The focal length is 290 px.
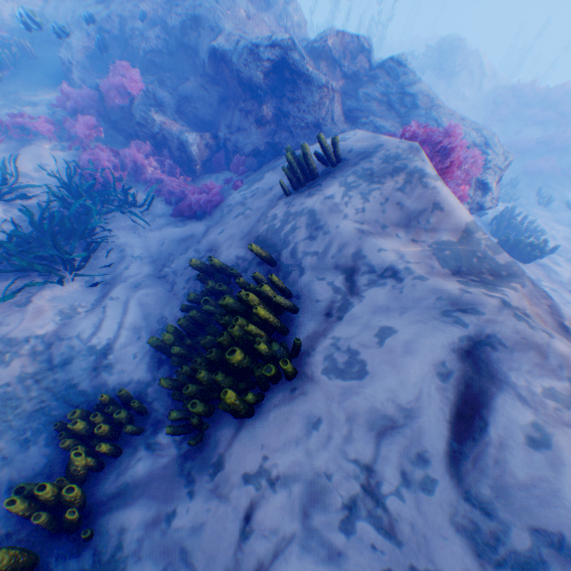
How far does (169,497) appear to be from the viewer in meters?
2.89

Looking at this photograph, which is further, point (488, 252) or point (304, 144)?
point (304, 144)

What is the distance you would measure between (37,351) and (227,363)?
3.36 m

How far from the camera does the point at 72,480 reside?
309 cm

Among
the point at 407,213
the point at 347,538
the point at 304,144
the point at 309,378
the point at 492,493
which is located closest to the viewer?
the point at 492,493

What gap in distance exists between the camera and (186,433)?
3.53m

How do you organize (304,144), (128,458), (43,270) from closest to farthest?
(128,458) → (304,144) → (43,270)

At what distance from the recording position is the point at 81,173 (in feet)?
24.7

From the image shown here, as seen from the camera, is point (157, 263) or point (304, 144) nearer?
point (304, 144)

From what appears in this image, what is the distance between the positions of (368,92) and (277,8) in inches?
262

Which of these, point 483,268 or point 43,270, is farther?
point 43,270

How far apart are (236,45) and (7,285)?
7.76 m

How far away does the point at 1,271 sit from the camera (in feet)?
16.4

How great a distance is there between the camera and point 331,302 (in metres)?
3.66

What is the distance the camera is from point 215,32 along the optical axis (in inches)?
338

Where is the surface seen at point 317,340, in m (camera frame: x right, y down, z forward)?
(0.38, 0.66, 3.43)

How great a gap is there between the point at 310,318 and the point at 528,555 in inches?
101

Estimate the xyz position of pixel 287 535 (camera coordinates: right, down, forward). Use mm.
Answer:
(18, 1996, 2277)

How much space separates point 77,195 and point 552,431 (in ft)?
31.5

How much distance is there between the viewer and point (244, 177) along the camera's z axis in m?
8.39

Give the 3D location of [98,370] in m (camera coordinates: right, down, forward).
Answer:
(-2.85, 1.30, 4.36)

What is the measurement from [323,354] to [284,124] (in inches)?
281

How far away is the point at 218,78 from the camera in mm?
8562
